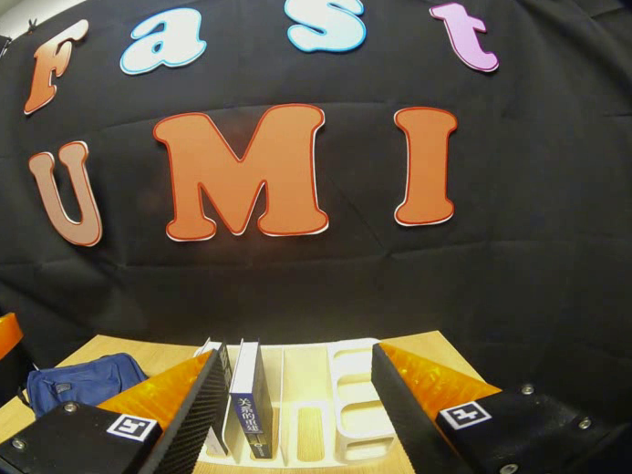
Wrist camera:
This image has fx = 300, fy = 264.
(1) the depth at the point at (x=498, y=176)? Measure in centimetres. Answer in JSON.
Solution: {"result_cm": 69.4}
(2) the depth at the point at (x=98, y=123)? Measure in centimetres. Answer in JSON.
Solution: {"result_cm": 51.0}
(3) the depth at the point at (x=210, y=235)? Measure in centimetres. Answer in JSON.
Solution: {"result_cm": 63.4}
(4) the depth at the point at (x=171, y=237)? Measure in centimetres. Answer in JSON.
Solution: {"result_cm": 62.4}
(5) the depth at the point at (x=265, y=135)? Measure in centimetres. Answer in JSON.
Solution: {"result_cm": 58.3}
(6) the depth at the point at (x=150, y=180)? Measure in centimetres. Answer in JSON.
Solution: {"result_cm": 57.9}
